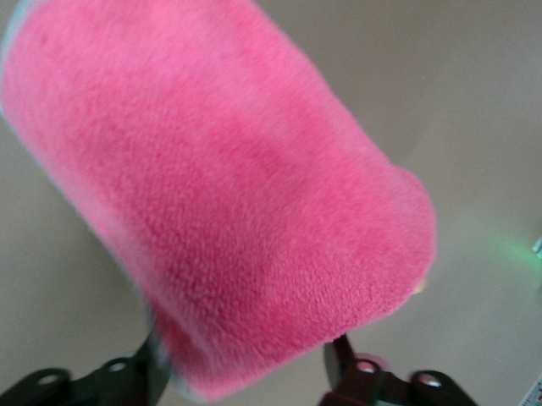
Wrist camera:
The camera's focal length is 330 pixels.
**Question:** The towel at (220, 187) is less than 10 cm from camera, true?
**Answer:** No

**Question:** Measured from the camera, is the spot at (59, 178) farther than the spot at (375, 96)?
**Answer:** No

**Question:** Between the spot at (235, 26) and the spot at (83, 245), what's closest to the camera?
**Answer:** The spot at (235, 26)

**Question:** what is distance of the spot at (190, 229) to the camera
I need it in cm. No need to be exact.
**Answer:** 14 cm

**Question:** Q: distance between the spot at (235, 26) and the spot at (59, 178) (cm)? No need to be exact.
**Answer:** 11 cm

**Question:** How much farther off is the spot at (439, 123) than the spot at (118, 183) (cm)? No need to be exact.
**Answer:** 20 cm

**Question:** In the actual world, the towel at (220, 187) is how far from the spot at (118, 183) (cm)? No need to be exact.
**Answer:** 4 cm

